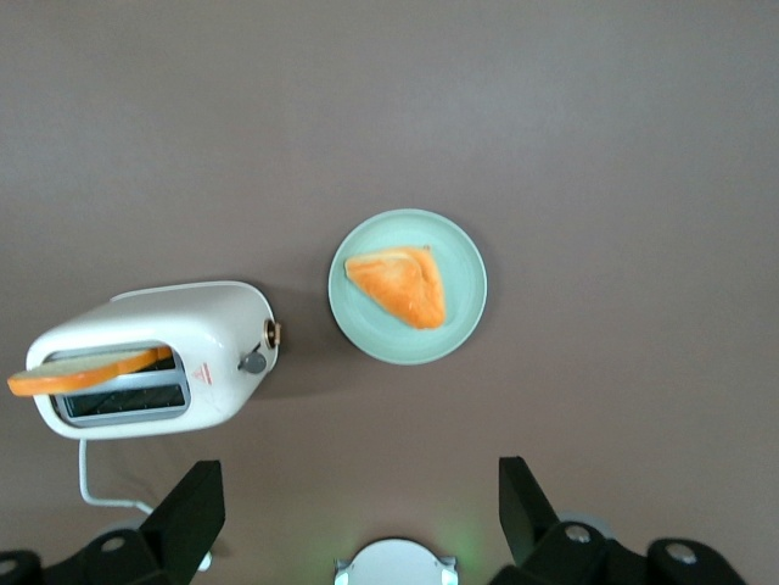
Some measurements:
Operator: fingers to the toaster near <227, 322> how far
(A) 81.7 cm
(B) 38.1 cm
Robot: B
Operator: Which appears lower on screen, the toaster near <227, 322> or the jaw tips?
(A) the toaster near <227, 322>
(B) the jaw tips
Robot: B
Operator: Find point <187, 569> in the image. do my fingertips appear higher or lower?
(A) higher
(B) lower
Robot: A
